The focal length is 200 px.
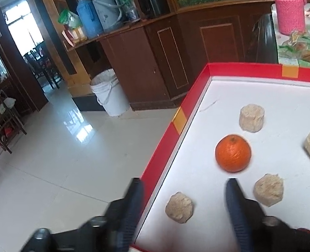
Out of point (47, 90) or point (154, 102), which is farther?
point (47, 90)

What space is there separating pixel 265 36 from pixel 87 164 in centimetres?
146.9

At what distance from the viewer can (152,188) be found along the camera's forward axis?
175 millimetres

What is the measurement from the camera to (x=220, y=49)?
4.274 ft

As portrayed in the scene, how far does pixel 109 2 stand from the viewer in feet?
3.970

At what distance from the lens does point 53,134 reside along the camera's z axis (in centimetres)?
214.6

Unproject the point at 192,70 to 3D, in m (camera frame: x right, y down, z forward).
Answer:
(0.281, -0.435, 1.517)

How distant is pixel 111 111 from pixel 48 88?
8.712ft

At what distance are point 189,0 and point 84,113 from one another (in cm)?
161.8

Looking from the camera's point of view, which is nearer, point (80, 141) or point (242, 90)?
point (242, 90)

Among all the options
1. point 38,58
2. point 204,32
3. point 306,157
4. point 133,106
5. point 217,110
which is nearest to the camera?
point 306,157

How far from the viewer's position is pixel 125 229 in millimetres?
80

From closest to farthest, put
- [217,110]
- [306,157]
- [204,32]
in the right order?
[306,157] < [217,110] < [204,32]

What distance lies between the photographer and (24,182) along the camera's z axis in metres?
1.672

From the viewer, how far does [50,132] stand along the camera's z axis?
2.234 m

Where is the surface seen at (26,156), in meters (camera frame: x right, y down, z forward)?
(-1.565, 0.345, 2.054)

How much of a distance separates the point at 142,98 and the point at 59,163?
0.954 m

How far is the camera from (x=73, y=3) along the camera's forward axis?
1575 mm

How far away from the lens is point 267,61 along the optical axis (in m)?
0.318

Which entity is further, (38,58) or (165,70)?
(38,58)

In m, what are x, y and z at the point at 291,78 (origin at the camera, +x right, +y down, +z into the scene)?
(0.188, -0.068, 0.231)

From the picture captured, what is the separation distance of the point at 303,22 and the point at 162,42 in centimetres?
108.4

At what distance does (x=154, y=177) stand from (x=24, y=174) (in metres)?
2.173
